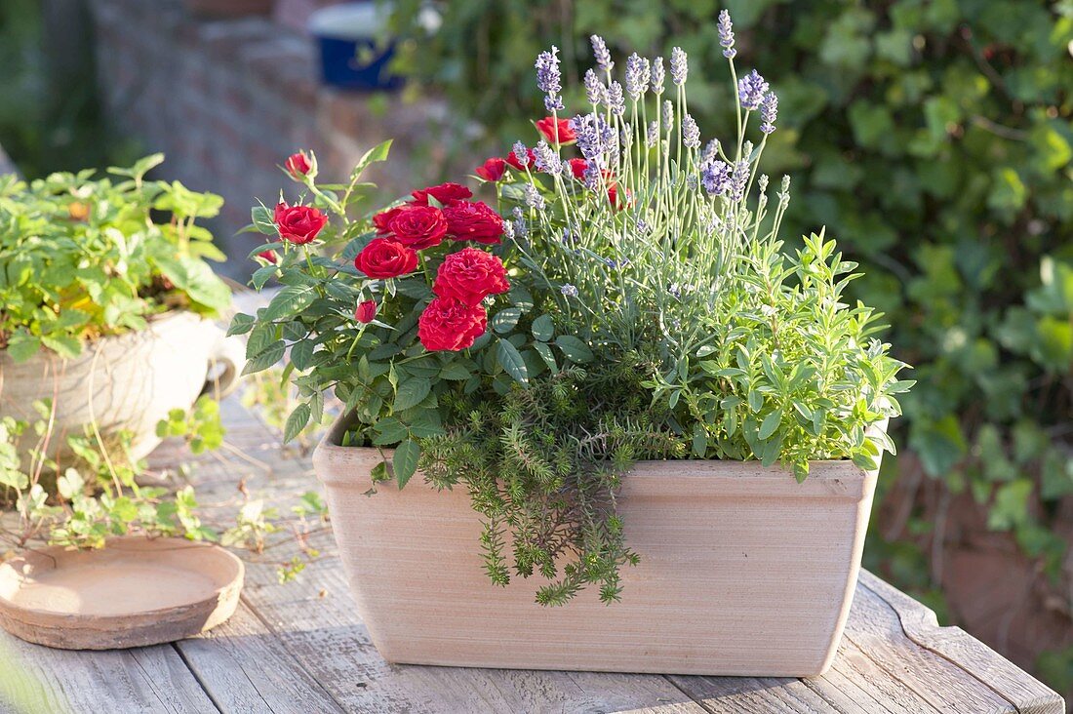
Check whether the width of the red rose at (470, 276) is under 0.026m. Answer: nope
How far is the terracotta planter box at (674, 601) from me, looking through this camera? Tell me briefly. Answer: It's about 1.43m away.
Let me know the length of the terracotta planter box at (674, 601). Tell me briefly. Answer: I'd say 0.38m.
